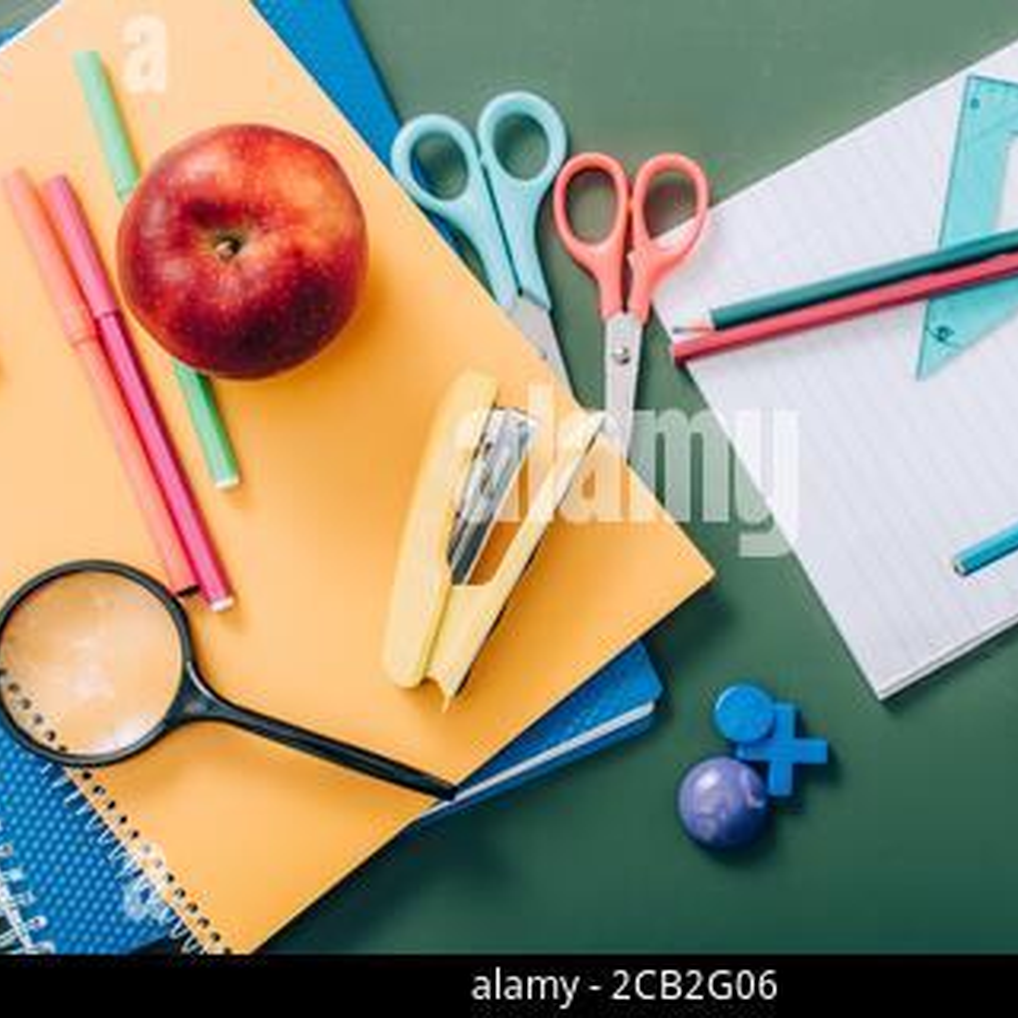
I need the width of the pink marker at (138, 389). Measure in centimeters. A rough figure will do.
Roughly 1 cm.
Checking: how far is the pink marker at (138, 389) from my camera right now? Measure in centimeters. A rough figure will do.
Roughly 77 cm.
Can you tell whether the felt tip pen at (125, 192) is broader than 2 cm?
No.
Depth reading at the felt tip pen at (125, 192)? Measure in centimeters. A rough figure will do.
Roughly 77 cm.
